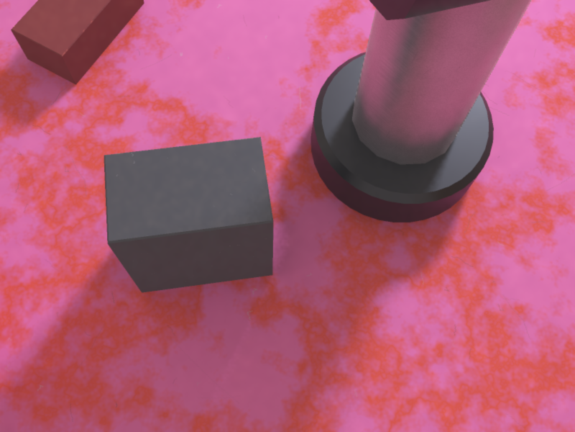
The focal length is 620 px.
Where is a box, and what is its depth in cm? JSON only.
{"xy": [190, 214], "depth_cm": 27.3}
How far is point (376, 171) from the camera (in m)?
0.33
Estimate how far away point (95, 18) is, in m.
0.37
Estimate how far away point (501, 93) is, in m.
0.40
